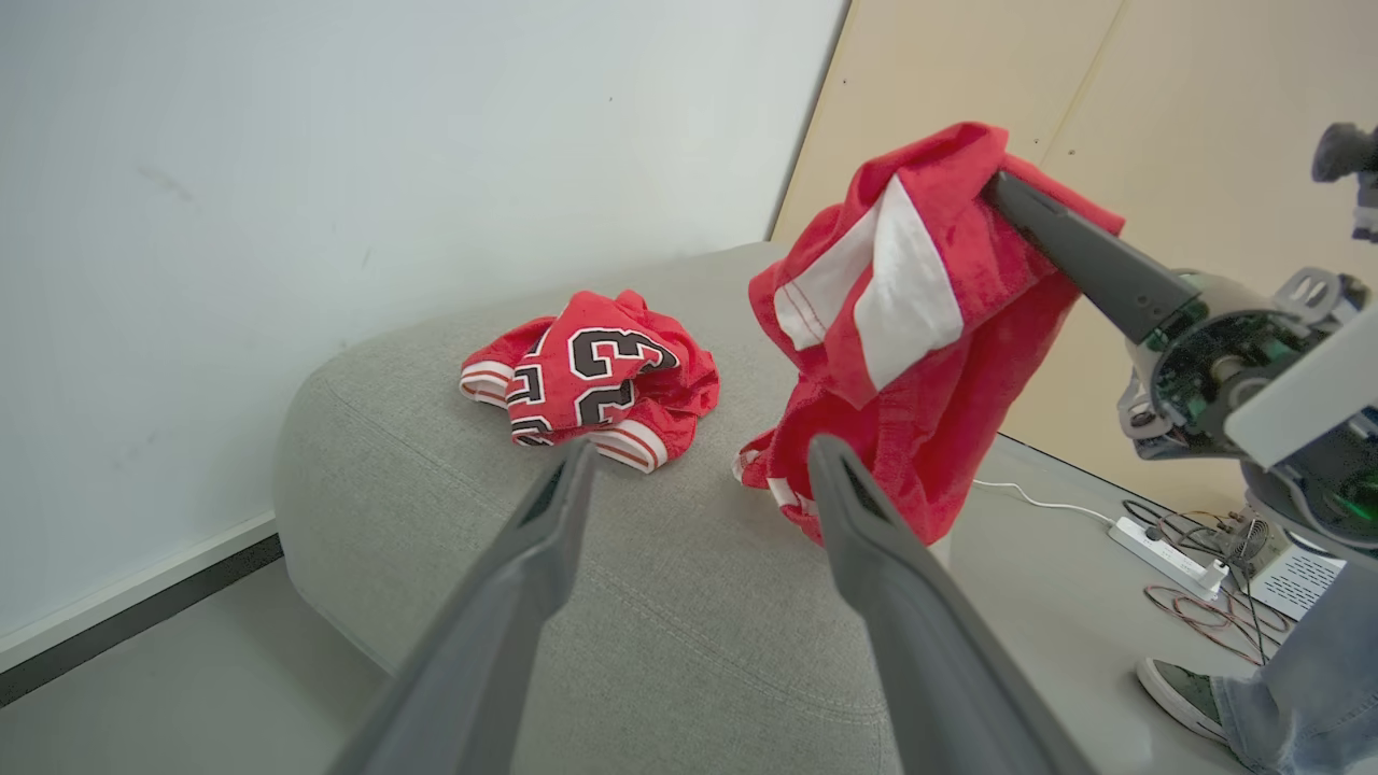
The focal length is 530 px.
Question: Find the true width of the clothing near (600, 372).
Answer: about 147 millimeters

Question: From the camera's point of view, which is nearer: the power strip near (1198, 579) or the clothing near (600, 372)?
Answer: the clothing

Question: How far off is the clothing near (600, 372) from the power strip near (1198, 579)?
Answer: about 1385 millimeters

